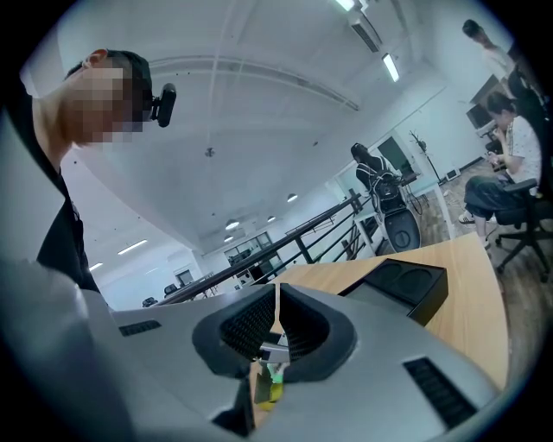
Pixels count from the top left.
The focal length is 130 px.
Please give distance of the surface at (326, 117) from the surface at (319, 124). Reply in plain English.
Around 0.3 meters, point to point.
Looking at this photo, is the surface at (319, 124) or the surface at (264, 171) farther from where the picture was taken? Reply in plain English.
Looks like the surface at (264, 171).
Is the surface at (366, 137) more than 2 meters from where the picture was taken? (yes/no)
yes
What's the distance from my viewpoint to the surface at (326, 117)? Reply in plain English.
Close to 3.4 meters.
